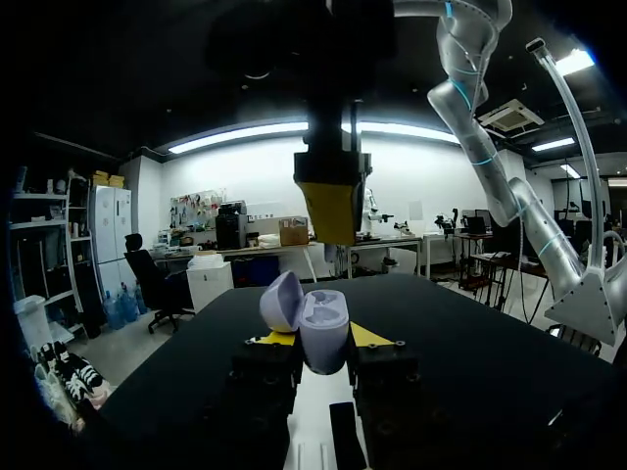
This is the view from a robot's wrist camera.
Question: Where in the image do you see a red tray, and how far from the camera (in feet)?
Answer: I can't tell, because I don't see any red tray.

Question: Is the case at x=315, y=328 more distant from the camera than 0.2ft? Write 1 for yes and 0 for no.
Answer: 1

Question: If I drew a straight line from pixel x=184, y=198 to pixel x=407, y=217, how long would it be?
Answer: Somewhere around 12.5ft.

